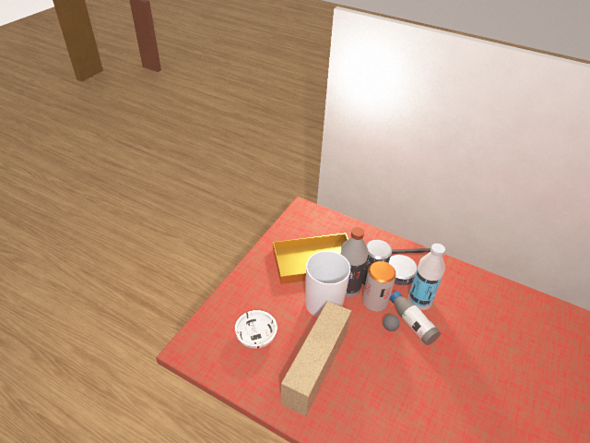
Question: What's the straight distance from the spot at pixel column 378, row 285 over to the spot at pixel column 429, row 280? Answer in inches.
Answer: 5 inches

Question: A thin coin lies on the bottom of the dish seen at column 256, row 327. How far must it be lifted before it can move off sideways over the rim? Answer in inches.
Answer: 1 inch

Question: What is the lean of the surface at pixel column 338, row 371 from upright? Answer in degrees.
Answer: 90°

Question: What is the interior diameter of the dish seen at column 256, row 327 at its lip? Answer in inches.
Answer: 4 inches

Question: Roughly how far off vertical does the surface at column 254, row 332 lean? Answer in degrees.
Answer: 90°

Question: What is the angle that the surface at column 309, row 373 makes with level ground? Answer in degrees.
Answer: 0°

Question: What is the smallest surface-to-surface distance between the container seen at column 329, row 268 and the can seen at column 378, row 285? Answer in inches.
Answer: 2 inches

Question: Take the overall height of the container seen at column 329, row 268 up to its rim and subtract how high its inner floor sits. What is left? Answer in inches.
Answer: 5 inches

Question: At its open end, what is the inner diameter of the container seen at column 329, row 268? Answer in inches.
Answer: 4 inches

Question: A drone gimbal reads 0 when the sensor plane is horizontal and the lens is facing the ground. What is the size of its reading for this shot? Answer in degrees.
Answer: 47°

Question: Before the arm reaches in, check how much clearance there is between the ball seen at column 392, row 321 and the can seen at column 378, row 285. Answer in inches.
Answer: 1 inch

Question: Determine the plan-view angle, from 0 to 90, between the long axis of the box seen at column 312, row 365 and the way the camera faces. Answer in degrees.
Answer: 25°

